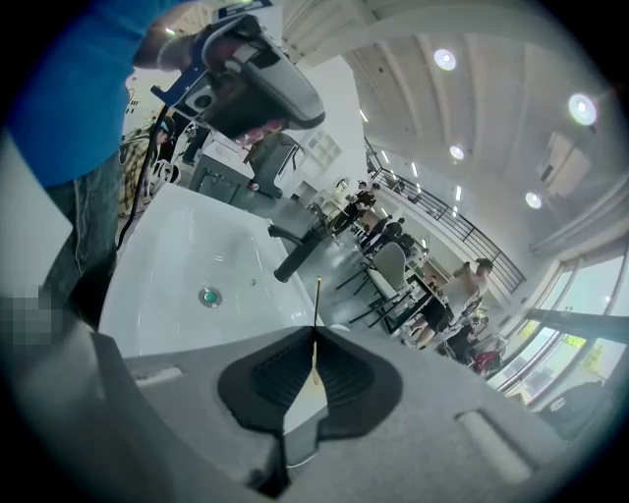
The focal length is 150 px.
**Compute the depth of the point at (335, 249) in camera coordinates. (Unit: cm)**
About 296.1 cm from the camera.

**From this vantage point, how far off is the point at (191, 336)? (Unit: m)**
0.223 m, roughly.

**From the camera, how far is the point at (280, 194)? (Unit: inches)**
That's 103.1 in.

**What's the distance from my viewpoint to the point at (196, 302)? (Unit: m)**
The point at (196, 302) sits about 0.280 m away.

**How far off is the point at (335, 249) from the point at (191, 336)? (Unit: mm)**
About 2821 mm.

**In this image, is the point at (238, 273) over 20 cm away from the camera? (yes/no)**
Yes

